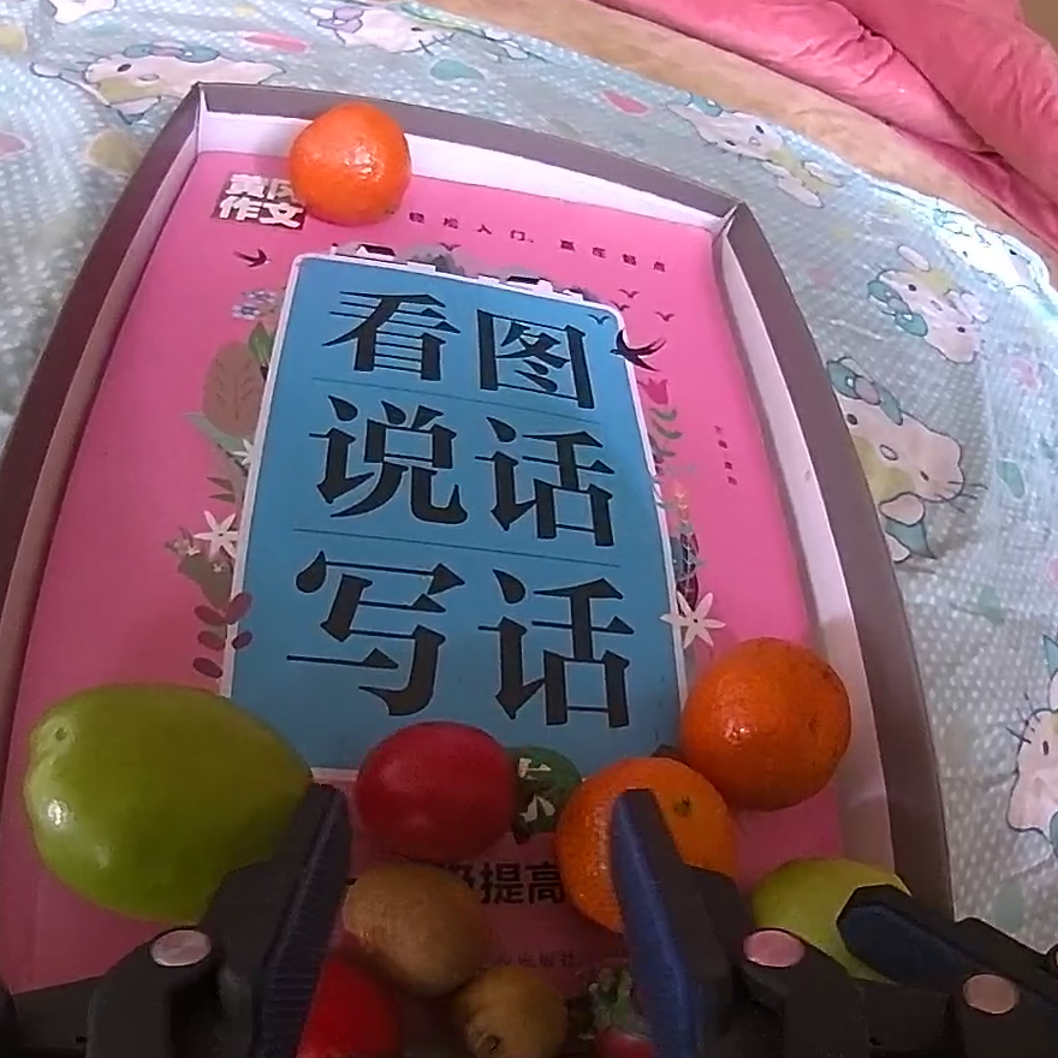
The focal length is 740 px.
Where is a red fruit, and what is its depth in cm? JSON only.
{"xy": [431, 788], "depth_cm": 13.7}
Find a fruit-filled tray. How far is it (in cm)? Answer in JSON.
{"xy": [498, 456], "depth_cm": 20.1}
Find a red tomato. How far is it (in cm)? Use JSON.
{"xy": [351, 1036], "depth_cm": 11.0}
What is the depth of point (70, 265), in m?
0.184
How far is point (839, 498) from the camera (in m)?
0.211
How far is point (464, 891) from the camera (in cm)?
13.3
